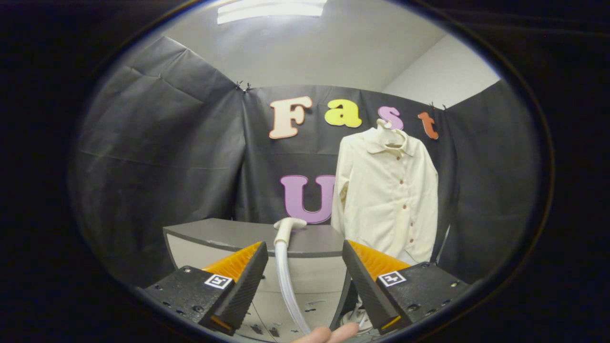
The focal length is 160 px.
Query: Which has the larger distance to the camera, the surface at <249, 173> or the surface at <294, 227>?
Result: The surface at <249, 173>
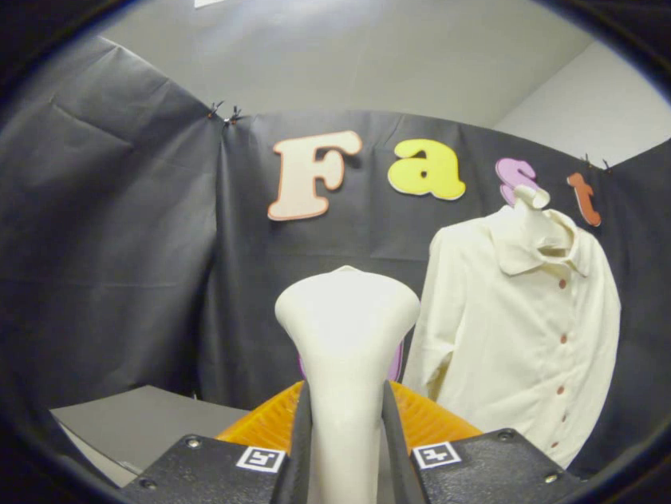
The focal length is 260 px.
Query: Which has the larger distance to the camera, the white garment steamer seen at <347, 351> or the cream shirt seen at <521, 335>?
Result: The cream shirt
